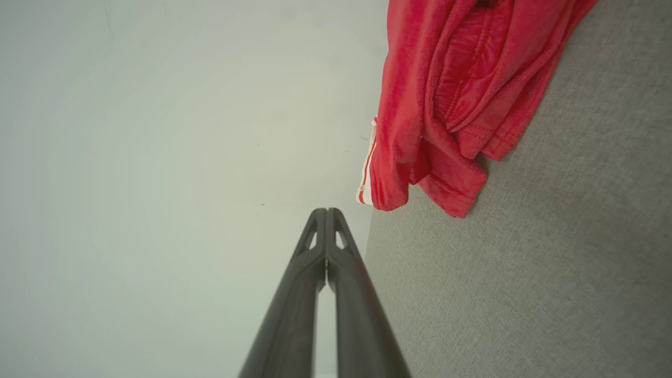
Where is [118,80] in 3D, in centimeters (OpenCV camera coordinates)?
(-42.1, -21.2, 48.8)

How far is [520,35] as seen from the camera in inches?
4.48

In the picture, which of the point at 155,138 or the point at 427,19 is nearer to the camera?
the point at 427,19

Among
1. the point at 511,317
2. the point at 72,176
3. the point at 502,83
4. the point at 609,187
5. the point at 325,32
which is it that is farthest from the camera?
the point at 72,176

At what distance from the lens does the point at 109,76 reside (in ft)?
1.58

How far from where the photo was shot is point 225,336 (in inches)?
30.99

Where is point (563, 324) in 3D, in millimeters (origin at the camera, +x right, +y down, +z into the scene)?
(113, 67, 123)

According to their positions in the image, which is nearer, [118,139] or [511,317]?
[511,317]

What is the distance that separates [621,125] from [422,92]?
0.09 meters

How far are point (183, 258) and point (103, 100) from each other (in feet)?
1.37

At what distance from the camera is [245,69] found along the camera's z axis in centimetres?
50.2

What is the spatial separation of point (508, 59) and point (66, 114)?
2.438 feet

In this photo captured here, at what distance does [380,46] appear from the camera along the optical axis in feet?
1.63

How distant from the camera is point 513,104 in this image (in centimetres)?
13.8

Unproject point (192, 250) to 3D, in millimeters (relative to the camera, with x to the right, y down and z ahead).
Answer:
(-378, 164, 682)

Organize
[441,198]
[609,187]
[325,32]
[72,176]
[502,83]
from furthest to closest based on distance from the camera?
[72,176] → [325,32] → [441,198] → [502,83] → [609,187]

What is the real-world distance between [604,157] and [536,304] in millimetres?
83

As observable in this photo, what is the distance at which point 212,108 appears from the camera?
52.9cm

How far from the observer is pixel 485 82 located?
0.427ft

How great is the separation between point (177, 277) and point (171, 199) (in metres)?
0.26

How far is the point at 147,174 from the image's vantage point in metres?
0.58

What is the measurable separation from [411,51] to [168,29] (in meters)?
0.51

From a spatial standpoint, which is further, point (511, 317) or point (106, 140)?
point (106, 140)
